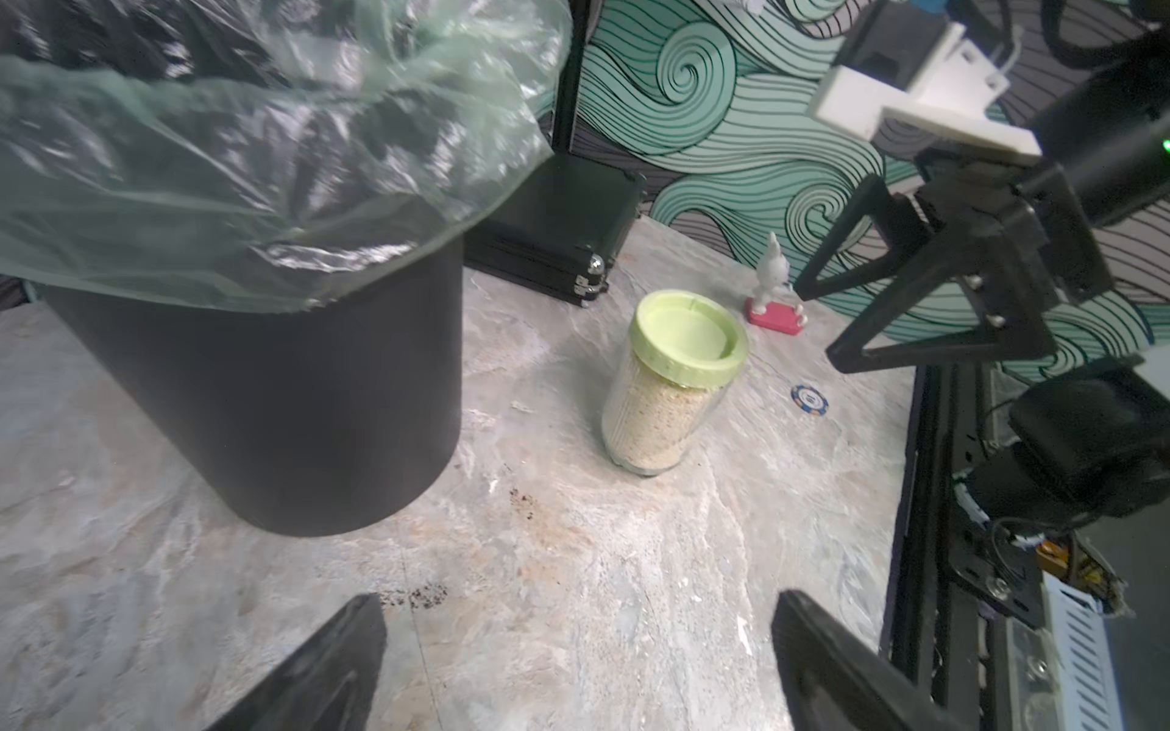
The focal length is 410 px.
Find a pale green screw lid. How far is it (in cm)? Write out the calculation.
Location: (688, 339)
Edge pixels: (635, 312), (741, 365)
Size in the image = sqrt((741 - 635)^2 + (365 - 312)^2) = 119 px
True size: about 7.6 cm
Distance = focal length * true size / size in the image = 410 * 7.6 / 119 = 26.2 cm
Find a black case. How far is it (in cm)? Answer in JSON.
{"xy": [550, 239], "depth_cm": 48.1}
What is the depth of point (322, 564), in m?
0.274
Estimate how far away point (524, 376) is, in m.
0.416
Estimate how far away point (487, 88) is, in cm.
16.0
